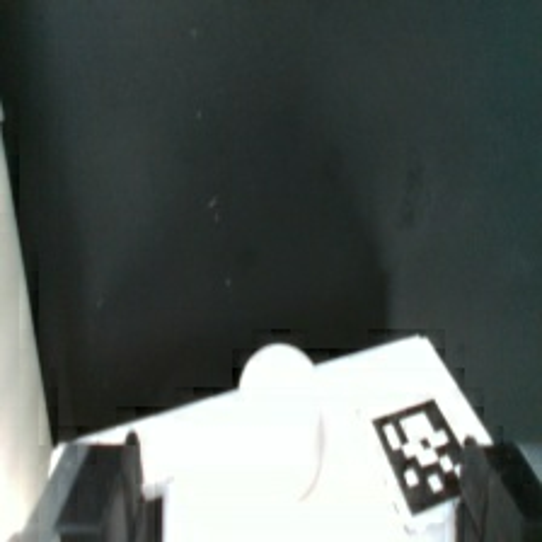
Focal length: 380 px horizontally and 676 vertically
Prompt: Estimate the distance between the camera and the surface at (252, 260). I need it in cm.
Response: approx. 12.4 cm

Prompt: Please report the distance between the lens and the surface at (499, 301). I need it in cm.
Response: approx. 15.4 cm

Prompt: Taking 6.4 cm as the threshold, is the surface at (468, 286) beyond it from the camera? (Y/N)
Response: Y

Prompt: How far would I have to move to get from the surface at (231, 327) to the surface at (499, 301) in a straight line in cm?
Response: approx. 10.9 cm

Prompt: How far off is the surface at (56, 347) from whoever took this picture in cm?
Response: approx. 11.3 cm

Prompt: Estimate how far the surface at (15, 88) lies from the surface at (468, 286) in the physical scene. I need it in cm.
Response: approx. 15.4 cm

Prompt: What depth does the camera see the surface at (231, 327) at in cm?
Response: approx. 12.6 cm

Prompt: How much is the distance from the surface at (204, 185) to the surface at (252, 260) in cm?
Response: approx. 2.1 cm

